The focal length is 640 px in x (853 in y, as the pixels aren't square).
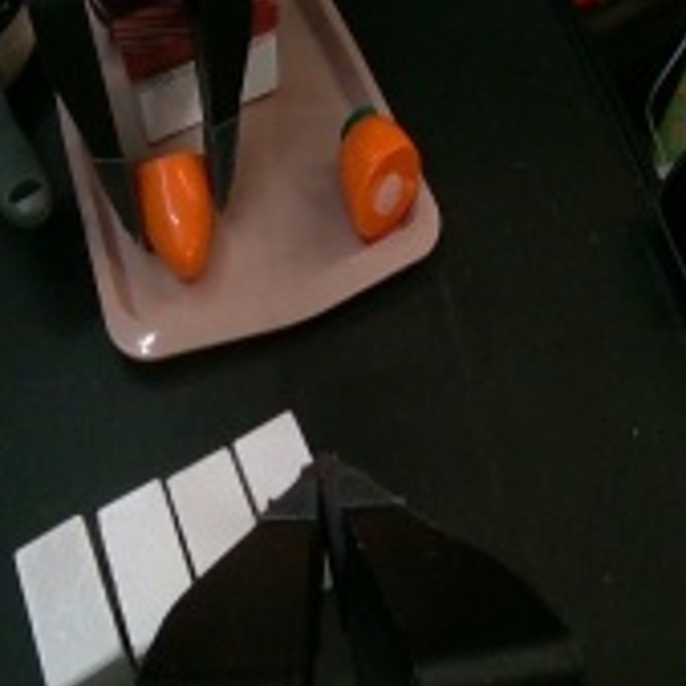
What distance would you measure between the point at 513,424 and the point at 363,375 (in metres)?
0.060

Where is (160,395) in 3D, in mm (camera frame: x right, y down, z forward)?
(-72, 16, 247)

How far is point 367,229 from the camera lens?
27.3 cm

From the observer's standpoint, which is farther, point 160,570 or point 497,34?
point 497,34

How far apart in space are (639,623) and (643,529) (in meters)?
0.027

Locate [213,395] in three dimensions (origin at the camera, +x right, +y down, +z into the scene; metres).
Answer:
(-0.051, 0.016, 0.248)

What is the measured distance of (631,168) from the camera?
318 millimetres

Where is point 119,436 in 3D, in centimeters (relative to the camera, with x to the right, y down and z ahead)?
(-8.6, 2.7, 23.8)

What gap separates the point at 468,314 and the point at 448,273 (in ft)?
0.058

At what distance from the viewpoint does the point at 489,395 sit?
25.6 cm

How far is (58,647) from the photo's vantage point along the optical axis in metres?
0.172

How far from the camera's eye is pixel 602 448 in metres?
0.250

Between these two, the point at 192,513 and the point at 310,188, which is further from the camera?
the point at 310,188

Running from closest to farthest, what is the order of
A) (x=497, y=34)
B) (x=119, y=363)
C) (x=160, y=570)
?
(x=160, y=570) < (x=119, y=363) < (x=497, y=34)

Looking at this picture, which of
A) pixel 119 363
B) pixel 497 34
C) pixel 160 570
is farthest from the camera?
pixel 497 34

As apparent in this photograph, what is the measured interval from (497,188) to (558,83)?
0.232 ft

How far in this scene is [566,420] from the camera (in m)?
0.254

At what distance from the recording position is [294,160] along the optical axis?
301 mm

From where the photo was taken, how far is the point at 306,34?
0.338m

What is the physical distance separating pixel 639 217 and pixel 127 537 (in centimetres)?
25.0

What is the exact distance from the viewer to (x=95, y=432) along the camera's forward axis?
0.782ft

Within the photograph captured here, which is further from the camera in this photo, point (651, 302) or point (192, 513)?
point (651, 302)

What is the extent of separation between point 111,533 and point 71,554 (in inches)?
0.49
